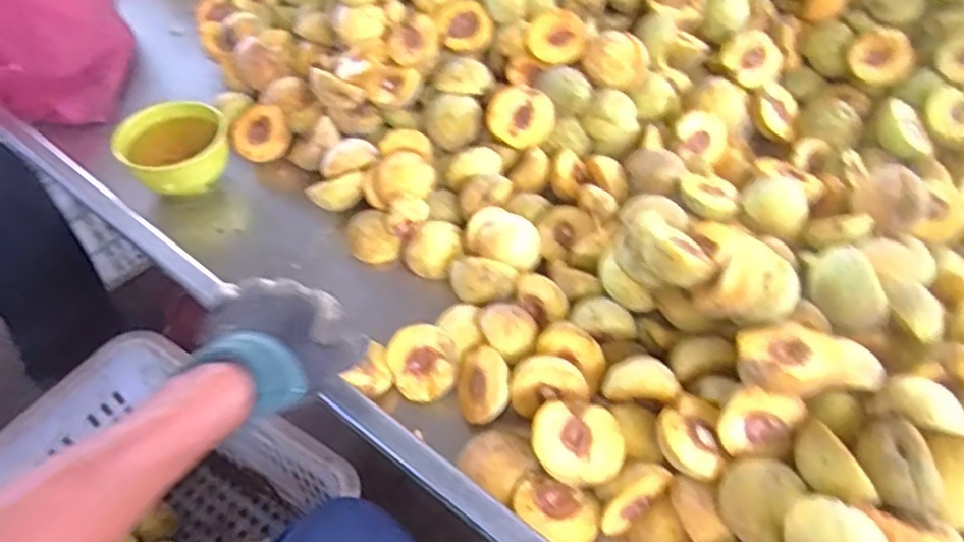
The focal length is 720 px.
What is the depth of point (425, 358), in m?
0.59
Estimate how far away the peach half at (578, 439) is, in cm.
52.3
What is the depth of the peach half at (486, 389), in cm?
59.1
